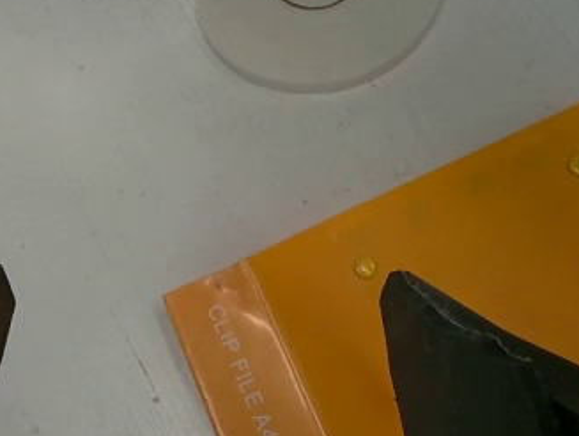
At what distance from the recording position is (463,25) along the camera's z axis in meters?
0.29

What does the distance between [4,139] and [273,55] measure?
0.13 metres

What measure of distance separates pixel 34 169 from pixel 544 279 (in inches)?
8.43

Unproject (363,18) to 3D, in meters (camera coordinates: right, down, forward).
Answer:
(0.031, -0.084, 0.297)

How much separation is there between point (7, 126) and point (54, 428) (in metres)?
0.14

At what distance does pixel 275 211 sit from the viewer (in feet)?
0.93

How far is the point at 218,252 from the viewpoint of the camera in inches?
11.11

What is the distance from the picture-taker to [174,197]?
291mm

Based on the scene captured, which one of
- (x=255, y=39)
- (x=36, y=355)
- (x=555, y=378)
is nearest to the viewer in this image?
(x=555, y=378)

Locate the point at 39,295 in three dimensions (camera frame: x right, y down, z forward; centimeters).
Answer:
(-10.6, 3.3, 28.7)

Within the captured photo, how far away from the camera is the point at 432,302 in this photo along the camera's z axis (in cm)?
12.5

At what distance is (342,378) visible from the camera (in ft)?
0.83

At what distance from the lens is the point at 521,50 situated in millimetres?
288

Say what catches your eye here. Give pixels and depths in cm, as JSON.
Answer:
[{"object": "orange file", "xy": [578, 309], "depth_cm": 25.2}]

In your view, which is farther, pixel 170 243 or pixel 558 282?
pixel 170 243

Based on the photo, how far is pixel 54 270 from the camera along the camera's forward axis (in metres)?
0.29

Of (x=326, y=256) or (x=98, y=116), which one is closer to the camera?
(x=326, y=256)

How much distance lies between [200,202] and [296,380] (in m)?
0.08
